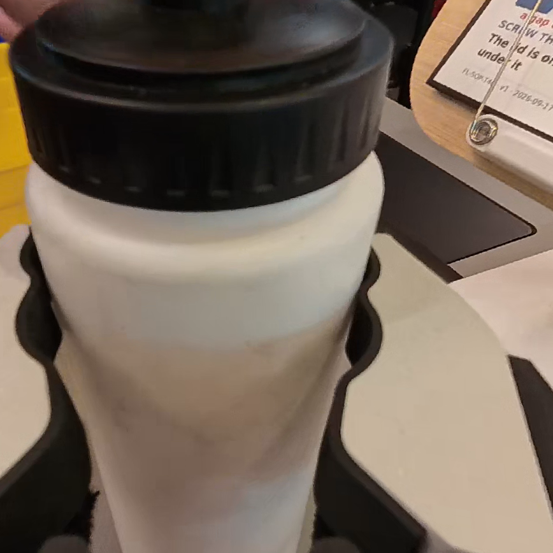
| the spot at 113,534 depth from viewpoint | 0.217 m |
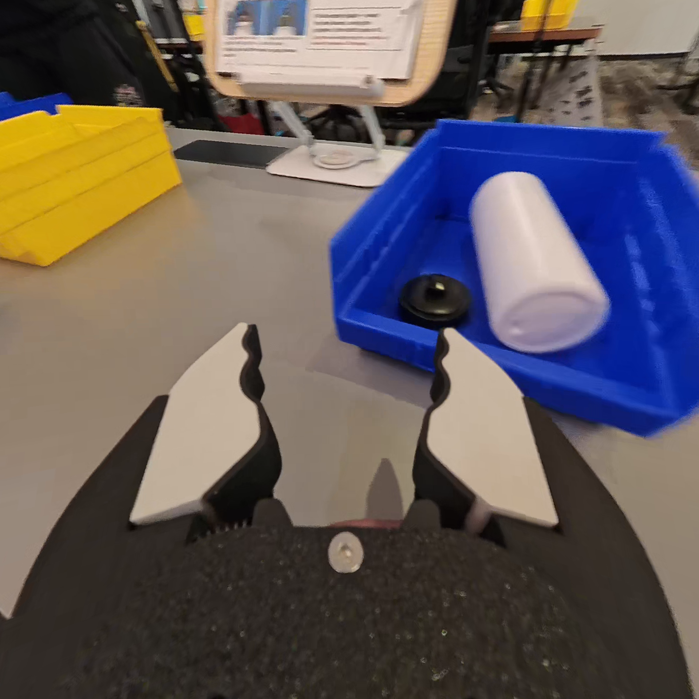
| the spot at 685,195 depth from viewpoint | 0.208 m |
